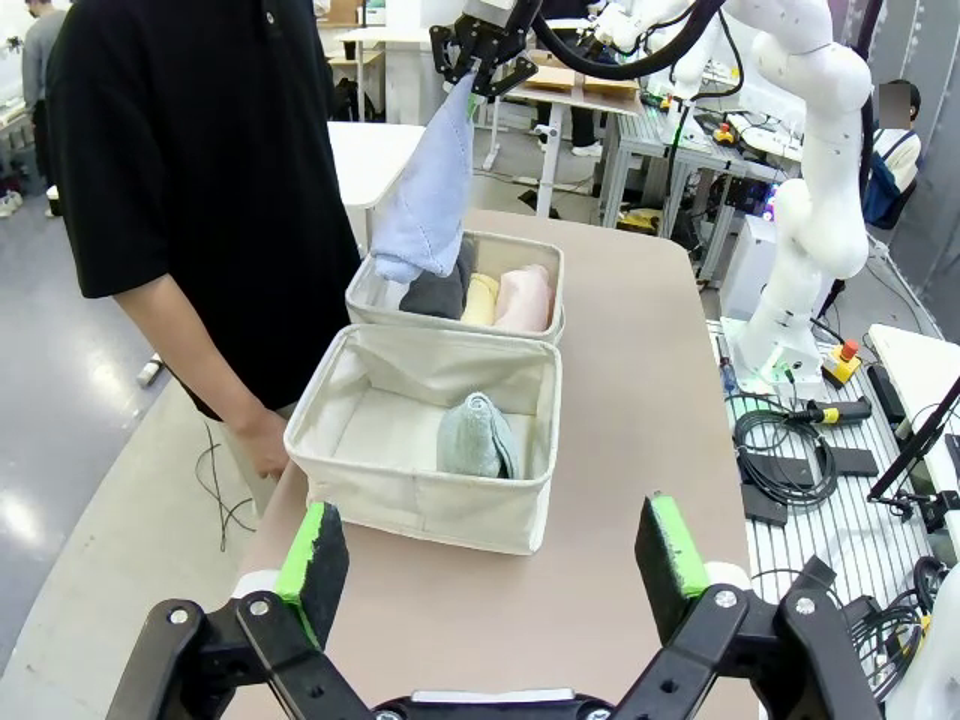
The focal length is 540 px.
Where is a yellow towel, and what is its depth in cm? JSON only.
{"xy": [482, 296], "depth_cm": 81.1}
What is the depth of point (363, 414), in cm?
72.0
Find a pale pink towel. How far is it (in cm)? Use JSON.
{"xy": [525, 296], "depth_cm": 77.2}
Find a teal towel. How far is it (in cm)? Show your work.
Pixel: (474, 441)
Edges: (478, 393), (478, 476)
Span in the image = 476 - 393 = 83 px
True span ~ 8.3 cm
Depth = focal length * true span / span in the image = 540 * 8.3 / 83 = 54.0 cm
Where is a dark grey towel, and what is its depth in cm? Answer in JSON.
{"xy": [435, 296], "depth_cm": 71.9}
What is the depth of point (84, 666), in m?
1.081
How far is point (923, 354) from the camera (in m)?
1.039
